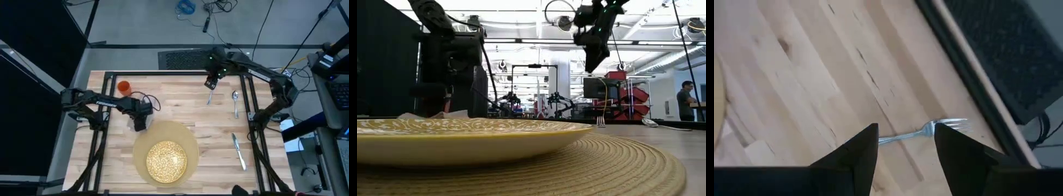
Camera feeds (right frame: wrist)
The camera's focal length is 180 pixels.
distance from camera to the steel fork at column 921, row 131: 0.29 metres
point column 944, row 65 depth value: 0.30 metres
point column 816, row 146 depth from viewpoint: 0.28 metres
distance camera to point column 791, row 136: 0.28 metres
point column 832, row 78 z-depth: 0.29 metres
